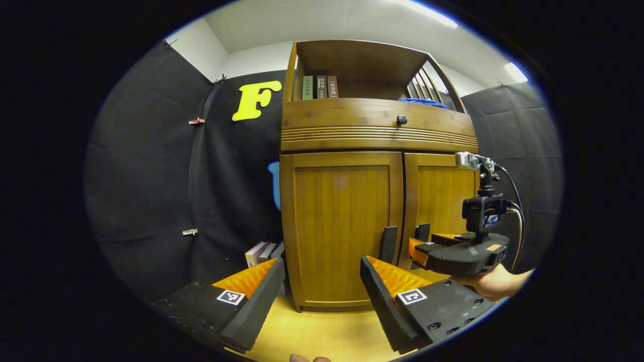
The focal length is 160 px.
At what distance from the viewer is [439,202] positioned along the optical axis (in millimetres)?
329

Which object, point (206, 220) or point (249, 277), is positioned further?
point (206, 220)

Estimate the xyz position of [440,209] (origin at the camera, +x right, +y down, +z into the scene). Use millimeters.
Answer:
(311, 75, 329)

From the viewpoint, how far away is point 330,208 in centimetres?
35.5

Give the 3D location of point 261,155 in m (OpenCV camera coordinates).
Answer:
(-0.301, -0.164, 0.767)

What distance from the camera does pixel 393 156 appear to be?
1.109ft

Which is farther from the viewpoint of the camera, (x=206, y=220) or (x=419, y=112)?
(x=206, y=220)

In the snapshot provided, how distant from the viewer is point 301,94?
21.78 inches

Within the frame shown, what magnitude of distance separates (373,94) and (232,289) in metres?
0.952

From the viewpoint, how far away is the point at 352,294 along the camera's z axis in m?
0.362

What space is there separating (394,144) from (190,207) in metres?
0.999

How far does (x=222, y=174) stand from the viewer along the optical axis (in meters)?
0.754

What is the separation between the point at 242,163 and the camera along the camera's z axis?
0.763 m

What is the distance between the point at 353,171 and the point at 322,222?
0.150 metres

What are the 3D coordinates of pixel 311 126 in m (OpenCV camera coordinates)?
(-0.022, -0.152, 0.353)

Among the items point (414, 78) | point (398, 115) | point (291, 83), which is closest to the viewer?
point (398, 115)

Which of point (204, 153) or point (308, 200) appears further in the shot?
point (204, 153)

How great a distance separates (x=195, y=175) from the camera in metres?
0.706

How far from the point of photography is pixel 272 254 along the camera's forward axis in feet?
1.624

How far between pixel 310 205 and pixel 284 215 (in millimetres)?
65

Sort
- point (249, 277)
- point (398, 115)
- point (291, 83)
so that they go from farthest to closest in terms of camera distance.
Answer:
point (291, 83) → point (398, 115) → point (249, 277)

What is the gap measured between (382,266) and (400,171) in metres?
0.279

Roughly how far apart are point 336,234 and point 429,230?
0.810 feet
